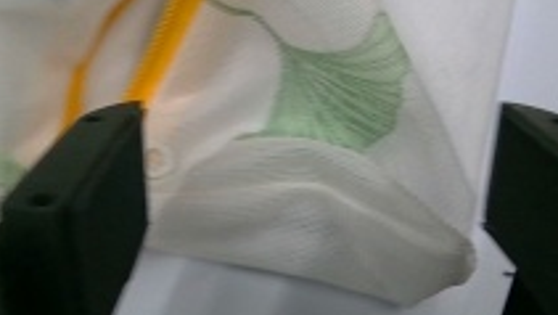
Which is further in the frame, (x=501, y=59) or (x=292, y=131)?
(x=501, y=59)

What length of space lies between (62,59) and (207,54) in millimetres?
35

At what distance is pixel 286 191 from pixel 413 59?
0.05 meters

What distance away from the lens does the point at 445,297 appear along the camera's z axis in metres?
0.14

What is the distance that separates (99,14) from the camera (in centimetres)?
13.3

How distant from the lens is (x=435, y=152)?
0.464 feet

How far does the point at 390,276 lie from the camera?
130 mm

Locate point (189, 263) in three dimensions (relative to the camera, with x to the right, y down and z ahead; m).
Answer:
(-0.020, 0.024, 0.130)

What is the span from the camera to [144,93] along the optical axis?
0.12 meters

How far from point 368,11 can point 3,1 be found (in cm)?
8.5

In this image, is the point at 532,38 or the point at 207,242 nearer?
the point at 207,242

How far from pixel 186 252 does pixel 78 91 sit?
45 millimetres

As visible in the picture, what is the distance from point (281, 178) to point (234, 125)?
0.02 m

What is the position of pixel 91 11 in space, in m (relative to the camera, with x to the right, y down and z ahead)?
(-0.044, -0.034, 0.133)

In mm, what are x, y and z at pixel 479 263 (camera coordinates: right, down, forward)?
(49, 25, 139)

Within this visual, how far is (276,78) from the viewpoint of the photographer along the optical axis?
5.38 inches

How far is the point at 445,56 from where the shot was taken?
150 millimetres

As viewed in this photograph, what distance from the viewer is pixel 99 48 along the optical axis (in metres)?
0.14

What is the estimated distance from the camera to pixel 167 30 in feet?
0.42

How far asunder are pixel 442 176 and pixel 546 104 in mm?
38
